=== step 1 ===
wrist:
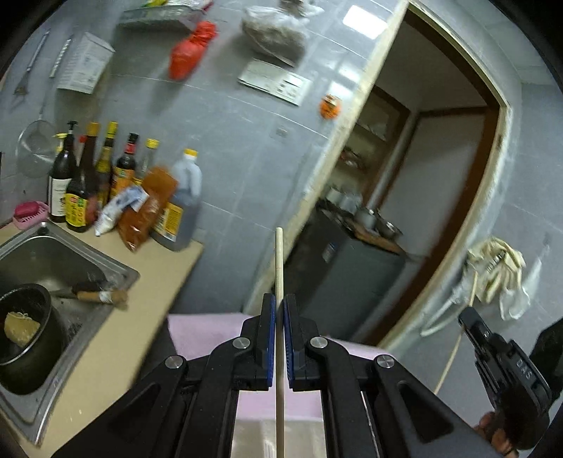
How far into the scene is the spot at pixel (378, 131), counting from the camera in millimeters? 1641 millimetres
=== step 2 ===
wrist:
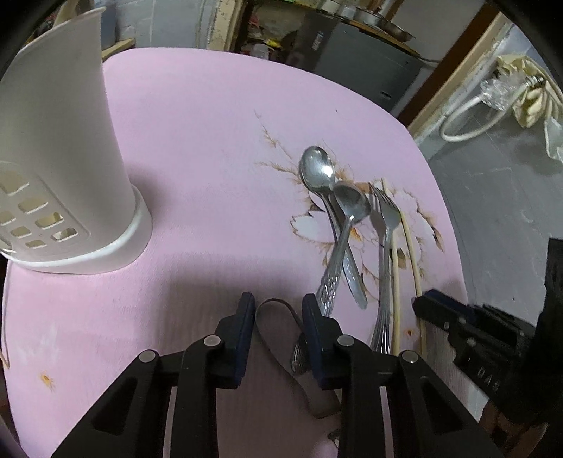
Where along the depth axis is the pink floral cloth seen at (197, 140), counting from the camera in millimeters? 159 millimetres
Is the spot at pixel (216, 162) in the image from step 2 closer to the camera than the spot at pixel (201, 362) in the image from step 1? No
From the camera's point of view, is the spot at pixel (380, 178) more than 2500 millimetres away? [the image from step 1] No
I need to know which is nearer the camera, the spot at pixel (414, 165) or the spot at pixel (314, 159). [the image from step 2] The spot at pixel (314, 159)
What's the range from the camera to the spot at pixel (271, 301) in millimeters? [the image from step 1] 117 millimetres
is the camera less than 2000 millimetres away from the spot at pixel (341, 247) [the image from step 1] Yes
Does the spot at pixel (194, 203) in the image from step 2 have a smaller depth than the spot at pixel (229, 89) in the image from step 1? Yes
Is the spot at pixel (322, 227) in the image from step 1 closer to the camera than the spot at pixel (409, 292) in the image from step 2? No
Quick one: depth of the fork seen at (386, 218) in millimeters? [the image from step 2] 168 millimetres
